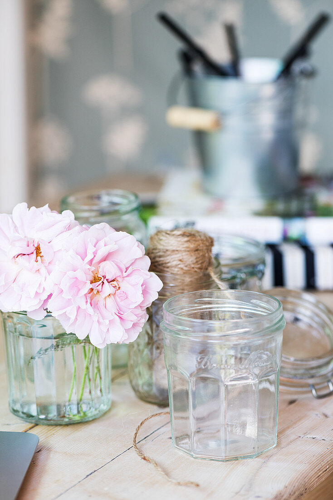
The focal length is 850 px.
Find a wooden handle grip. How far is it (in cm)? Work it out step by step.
Position in the image: (193, 118)
Endpoints: (165, 114), (220, 122)
Apparent size = sqrt((220 - 165)^2 + (122 - 114)^2) = 56 px
Real size ≈ 6.4 cm
Depth = focal length * real size / apparent size = 850 * 6.4 / 56 = 97.1 cm
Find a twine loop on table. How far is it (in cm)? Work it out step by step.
Position in the image: (152, 459)
Endpoints: (139, 424), (178, 485)
Apparent size = sqrt((178 - 139)^2 + (485 - 424)^2) = 72 px
Real size ≈ 5.0 cm
Depth = focal length * real size / apparent size = 850 * 5.0 / 72 = 59.0 cm
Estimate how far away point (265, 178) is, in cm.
100.4
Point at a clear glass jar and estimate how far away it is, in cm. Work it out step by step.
Position in the image: (115, 217)
Endpoints: (104, 190), (127, 363)
Apparent size = sqrt((127 - 104)^2 + (363 - 190)^2) = 175 px
Real size ≈ 15.1 cm
Depth = focal length * real size / apparent size = 850 * 15.1 / 175 = 73.3 cm
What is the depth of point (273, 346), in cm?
58.6
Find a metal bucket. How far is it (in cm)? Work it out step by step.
Position in the image: (250, 135)
Endpoints: (242, 80), (257, 198)
Apparent size = sqrt((257 - 242)^2 + (198 - 80)^2) = 119 px
Real size ≈ 13.7 cm
Depth = focal length * real size / apparent size = 850 * 13.7 / 119 = 97.9 cm
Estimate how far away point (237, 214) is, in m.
0.986
